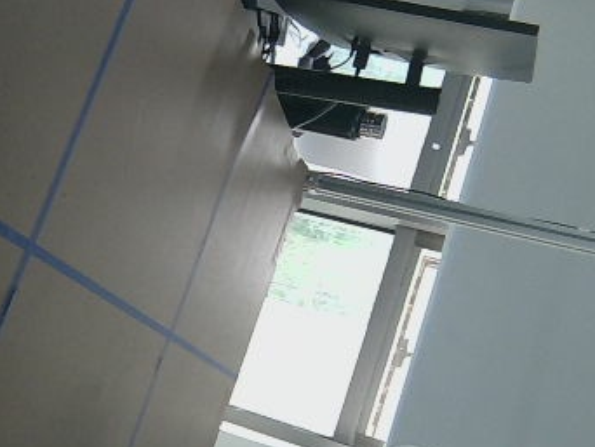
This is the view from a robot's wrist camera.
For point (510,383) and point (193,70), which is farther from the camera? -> Point (510,383)
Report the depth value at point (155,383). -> 1.040 m
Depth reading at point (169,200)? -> 0.943 m
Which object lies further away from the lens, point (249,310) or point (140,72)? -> Point (249,310)
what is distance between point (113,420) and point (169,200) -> 0.271 m
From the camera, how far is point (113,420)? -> 0.939 m
